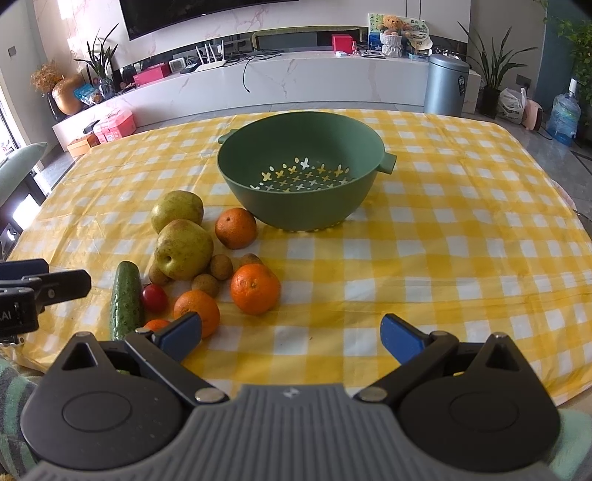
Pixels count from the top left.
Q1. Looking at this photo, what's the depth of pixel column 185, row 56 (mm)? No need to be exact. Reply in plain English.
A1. Maybe 1533 mm.

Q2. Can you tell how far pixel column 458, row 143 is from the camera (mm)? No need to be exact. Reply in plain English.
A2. Maybe 441 mm.

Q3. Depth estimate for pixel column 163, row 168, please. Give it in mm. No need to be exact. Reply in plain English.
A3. Somewhere near 459 mm.

